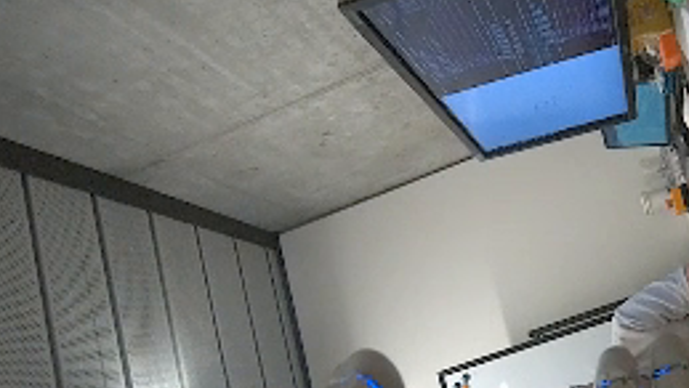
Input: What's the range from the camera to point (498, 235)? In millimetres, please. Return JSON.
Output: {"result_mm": 2366}
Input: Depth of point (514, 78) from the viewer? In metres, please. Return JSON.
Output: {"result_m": 1.054}
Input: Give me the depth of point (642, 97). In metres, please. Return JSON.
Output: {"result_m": 1.487}
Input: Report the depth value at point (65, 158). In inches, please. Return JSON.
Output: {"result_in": 82.1}
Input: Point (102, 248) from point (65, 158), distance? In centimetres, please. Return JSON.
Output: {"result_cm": 25.2}
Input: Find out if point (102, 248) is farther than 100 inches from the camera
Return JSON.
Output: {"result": false}
